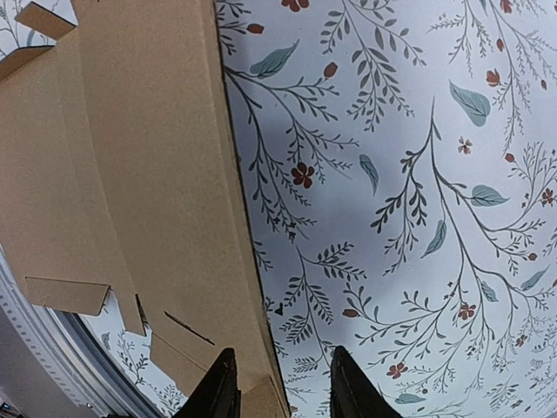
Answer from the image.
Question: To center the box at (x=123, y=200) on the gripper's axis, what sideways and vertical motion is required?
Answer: left 0.095 meters; up 0.023 meters

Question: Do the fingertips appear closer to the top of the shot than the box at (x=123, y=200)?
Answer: no

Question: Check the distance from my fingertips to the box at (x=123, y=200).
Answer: about 0.130 meters

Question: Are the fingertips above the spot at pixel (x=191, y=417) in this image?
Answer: yes

